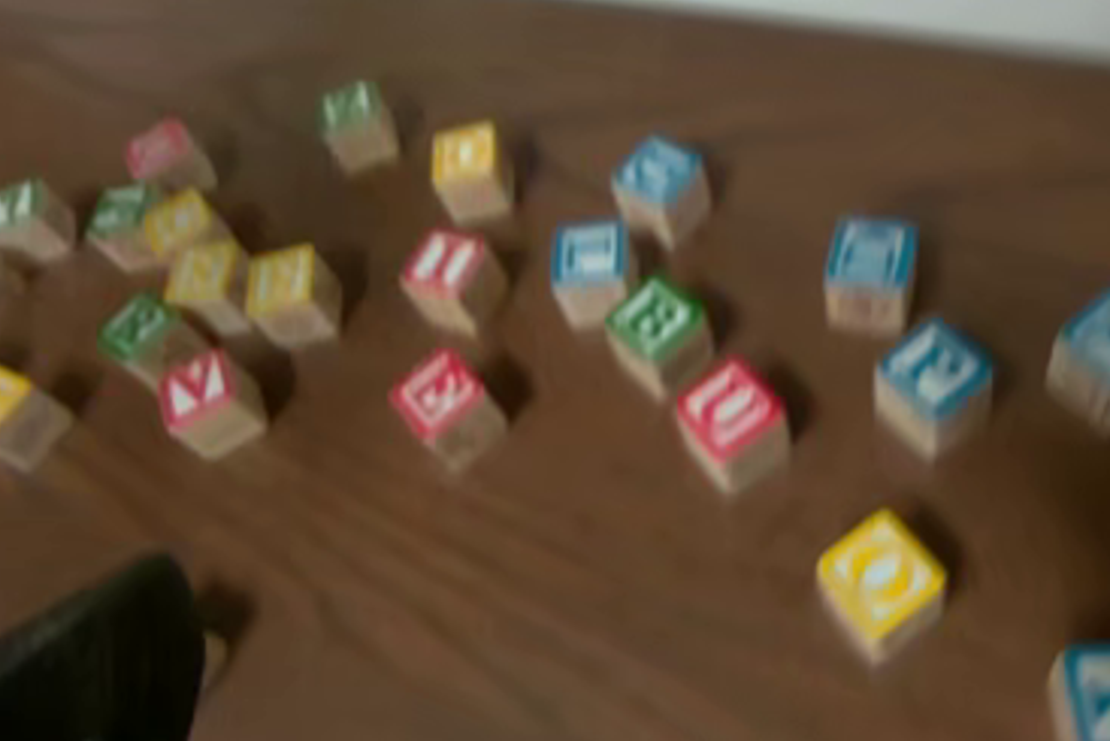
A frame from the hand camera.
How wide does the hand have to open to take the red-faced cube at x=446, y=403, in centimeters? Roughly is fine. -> 3 centimeters
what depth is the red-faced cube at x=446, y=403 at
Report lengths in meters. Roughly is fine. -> 0.37 meters
